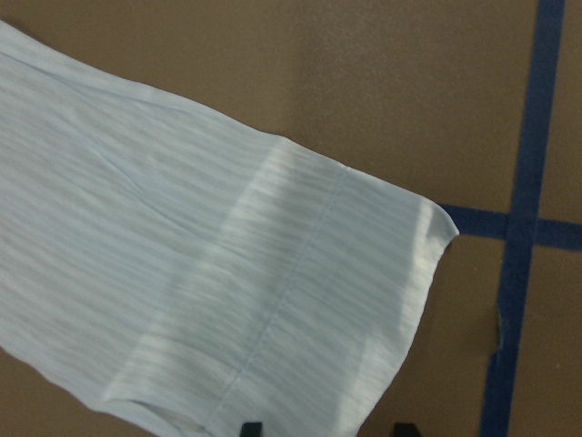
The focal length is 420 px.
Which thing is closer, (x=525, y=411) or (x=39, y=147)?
(x=525, y=411)

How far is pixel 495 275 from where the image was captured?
0.157 m

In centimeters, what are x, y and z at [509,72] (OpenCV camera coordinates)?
(8.4, -5.6, 16.2)

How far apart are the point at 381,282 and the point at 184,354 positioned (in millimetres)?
81

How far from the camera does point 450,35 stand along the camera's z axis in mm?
164

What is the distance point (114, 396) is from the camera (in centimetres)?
16.5

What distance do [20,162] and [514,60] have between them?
202 millimetres

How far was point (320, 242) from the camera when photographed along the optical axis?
163 millimetres

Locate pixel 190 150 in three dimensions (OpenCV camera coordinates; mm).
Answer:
(-41, -27, 169)

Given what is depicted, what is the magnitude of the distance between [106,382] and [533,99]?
0.651 ft

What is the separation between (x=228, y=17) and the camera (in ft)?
0.564

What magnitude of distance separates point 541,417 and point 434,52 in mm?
143

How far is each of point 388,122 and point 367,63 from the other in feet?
0.083

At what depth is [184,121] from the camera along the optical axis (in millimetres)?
170

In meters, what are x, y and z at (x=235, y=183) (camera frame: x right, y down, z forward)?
(-0.022, -0.013, 0.167)

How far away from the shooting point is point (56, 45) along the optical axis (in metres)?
0.177

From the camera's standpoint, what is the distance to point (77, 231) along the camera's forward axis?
0.559 ft

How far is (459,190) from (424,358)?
6.5 centimetres

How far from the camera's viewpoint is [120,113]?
0.172m
